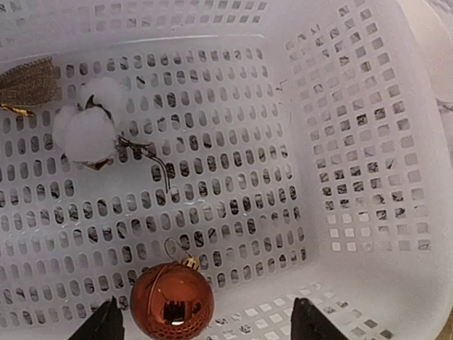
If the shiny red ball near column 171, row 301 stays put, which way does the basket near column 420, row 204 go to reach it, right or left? left
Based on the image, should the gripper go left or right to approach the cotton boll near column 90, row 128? left
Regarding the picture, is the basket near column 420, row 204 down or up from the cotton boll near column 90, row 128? down
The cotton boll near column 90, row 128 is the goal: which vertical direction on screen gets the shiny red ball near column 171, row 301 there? up
